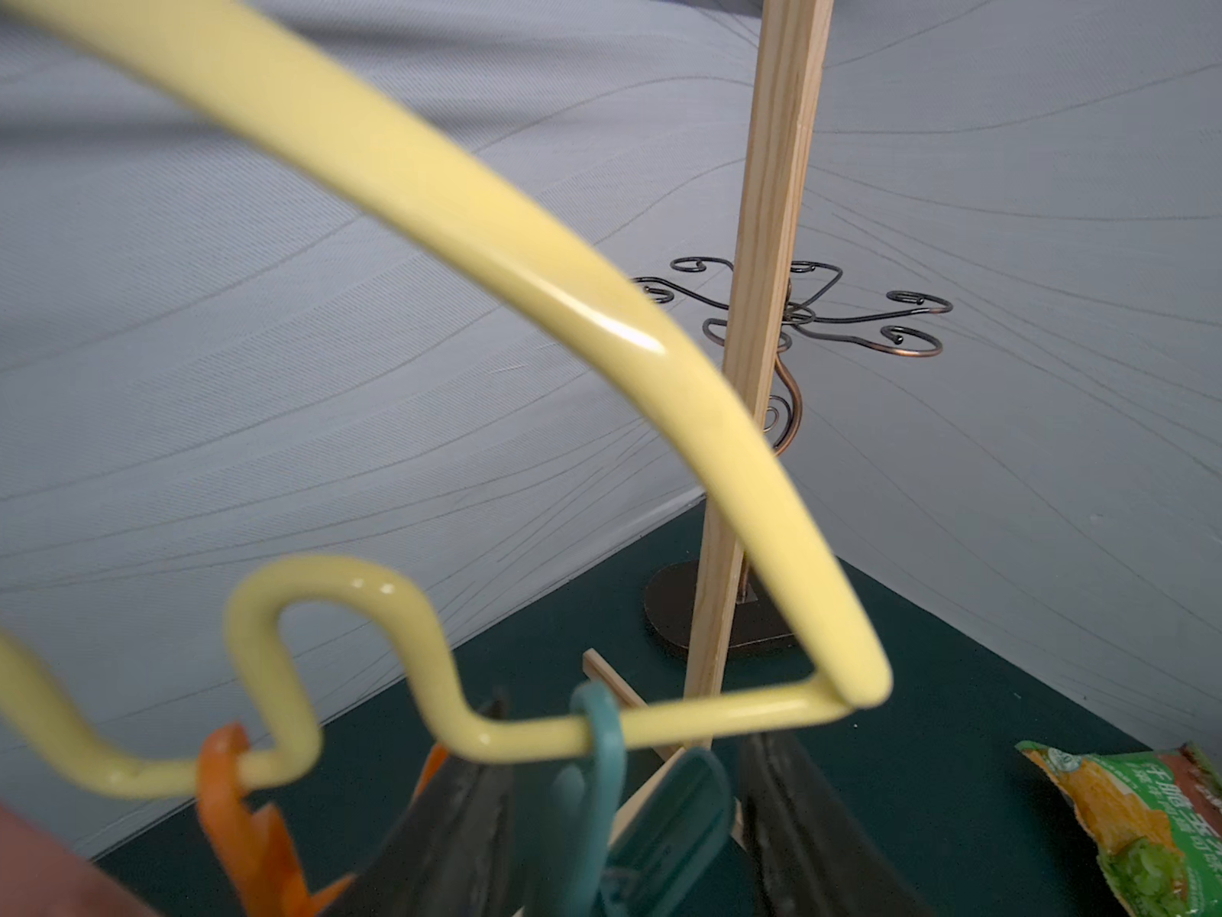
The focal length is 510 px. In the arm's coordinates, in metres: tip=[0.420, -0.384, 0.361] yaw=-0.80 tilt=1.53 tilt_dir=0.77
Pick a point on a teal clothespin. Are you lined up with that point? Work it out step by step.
Teal clothespin: at (589, 781)
Where the gripper would land, going straight down: (630, 734)
Offset right in the image ≈ -0.007 m
Offset up in the image ≈ -0.014 m
Image right, in the arm's axes = (cos(yaw), sin(yaw)) = (cos(-0.80), sin(-0.80)) = (0.697, -0.717)
Image up, in the arm's axes = (-sin(yaw), cos(yaw)) = (0.717, 0.697)
Move = offset right * image right + offset up * image up = -0.007 * (0.697, -0.717) + (-0.014) * (0.717, 0.697) = (-0.015, -0.005) m
Goal = tip + move = (0.420, -0.384) + (-0.015, -0.005) = (0.405, -0.389) m
Distance to move = sqrt((-0.015)^2 + (-0.005)^2) = 0.016 m
Lined up (within 0.02 m)? 0.016 < 0.02, so yes
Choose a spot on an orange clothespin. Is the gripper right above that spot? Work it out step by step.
Orange clothespin: at (248, 835)
Where the gripper would land, going straight down: (630, 734)
Offset right in the image ≈ -0.061 m
Offset up in the image ≈ -0.016 m
Image right, in the arm's axes = (cos(yaw), sin(yaw)) = (cos(-0.80), sin(-0.80)) = (0.697, -0.717)
Image up, in the arm's axes = (-sin(yaw), cos(yaw)) = (0.717, 0.697)
Move = offset right * image right + offset up * image up = -0.061 * (0.697, -0.717) + (-0.016) * (0.717, 0.697) = (-0.054, 0.033) m
Goal = tip + move = (0.420, -0.384) + (-0.054, 0.033) = (0.366, -0.351) m
Distance to move = sqrt((-0.054)^2 + 0.033^2) = 0.063 m
Lined up (within 0.02 m)? 0.063 >= 0.02, so no
